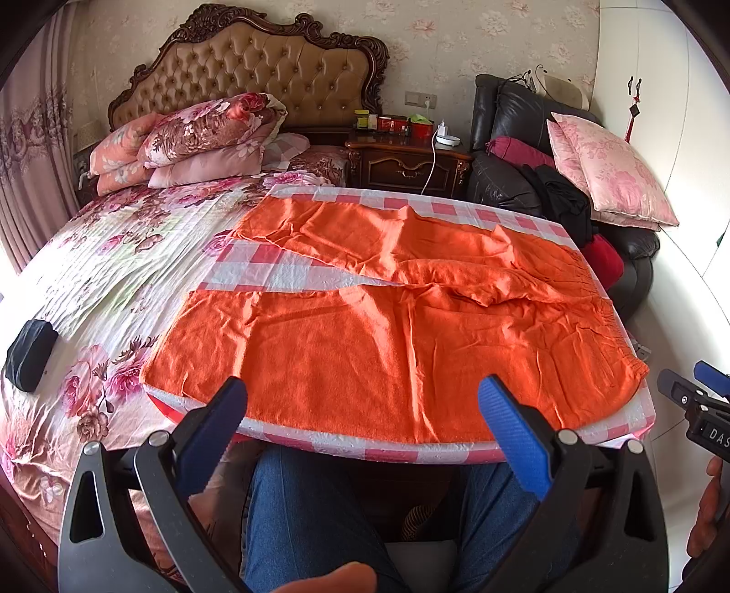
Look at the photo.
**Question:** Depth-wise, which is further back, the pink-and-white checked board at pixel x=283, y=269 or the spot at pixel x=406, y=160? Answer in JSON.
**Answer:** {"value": "spot at pixel x=406, y=160"}

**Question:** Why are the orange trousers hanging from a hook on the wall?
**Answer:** They aren't hanging up; the orange trousers are laid flat on a checked surface.

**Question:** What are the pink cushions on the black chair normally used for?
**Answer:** Resting or leaning on comfortably

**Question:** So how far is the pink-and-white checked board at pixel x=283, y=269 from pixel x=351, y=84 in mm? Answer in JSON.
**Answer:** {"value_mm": 1294}

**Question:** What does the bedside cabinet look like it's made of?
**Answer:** Dark, polished wood

